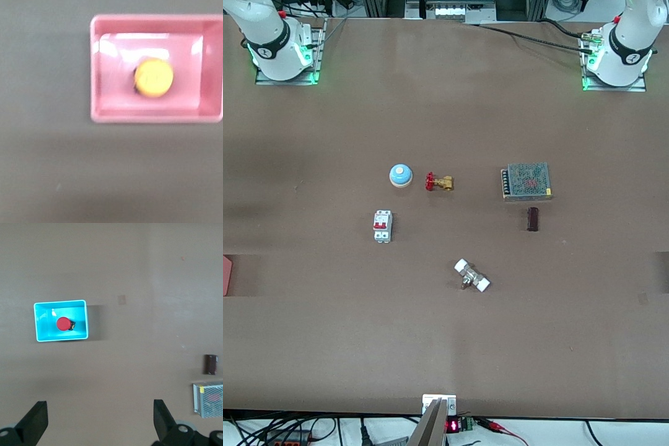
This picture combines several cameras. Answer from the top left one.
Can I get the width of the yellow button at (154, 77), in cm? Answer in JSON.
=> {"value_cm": 3.9}
